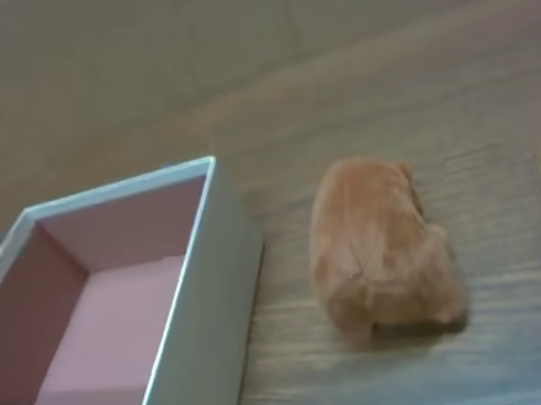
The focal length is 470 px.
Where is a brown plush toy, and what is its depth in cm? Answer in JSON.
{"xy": [388, 283], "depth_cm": 24.9}
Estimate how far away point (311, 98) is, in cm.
51.8
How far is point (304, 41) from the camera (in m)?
0.56
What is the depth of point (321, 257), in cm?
26.7
